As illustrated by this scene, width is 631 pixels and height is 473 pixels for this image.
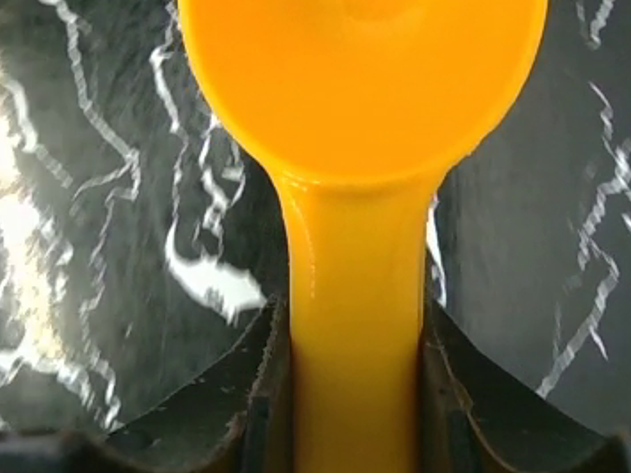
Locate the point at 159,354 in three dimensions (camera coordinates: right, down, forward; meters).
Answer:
(-0.047, 0.036, 0.218)

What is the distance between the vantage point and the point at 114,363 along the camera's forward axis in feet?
0.718

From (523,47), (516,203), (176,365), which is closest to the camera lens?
(523,47)

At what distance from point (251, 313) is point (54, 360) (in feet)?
0.205

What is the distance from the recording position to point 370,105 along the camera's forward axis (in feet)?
0.324

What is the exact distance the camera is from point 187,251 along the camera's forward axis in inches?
8.07

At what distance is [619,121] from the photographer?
189 mm

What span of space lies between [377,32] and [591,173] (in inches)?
4.72

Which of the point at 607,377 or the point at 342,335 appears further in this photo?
the point at 607,377

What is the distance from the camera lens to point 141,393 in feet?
0.730

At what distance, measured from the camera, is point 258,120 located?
0.098 m

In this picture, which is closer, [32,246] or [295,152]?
[295,152]

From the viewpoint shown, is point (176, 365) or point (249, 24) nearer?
point (249, 24)

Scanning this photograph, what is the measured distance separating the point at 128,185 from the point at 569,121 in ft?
0.408

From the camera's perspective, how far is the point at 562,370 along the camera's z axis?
21.8 cm

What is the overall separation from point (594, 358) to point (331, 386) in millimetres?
138

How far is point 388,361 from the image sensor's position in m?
0.108

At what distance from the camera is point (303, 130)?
0.099m

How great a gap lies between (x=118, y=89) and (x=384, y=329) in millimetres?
116

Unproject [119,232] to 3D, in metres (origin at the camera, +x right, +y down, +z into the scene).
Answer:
(-0.055, -0.001, 0.203)

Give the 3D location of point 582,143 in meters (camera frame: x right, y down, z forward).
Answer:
(0.075, -0.026, 0.191)

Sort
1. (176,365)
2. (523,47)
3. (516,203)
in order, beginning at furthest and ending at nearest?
(176,365) > (516,203) > (523,47)

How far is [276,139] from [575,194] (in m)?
0.127
